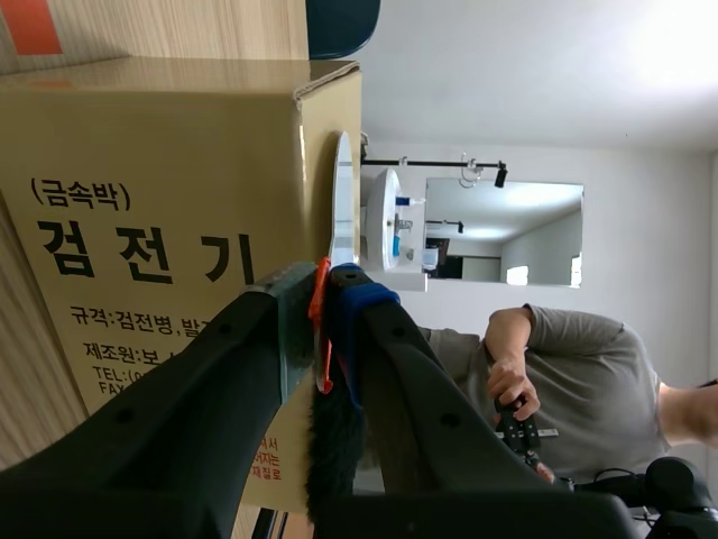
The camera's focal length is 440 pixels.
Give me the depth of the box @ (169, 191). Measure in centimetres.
Roughly 12.7 centimetres from the viewpoint.
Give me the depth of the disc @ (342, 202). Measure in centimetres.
Roughly 14.7 centimetres from the viewpoint.
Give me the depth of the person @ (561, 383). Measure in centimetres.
Roughly 94.1 centimetres from the viewpoint.
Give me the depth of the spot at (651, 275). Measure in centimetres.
Roughly 229.9 centimetres from the viewpoint.
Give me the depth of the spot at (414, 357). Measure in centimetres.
Roughly 8.0 centimetres from the viewpoint.
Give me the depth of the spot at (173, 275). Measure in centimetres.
Roughly 14.1 centimetres from the viewpoint.
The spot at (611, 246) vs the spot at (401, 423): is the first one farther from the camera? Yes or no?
Yes
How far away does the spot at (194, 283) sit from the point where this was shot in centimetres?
The spot at (194, 283) sits about 14.1 centimetres away.
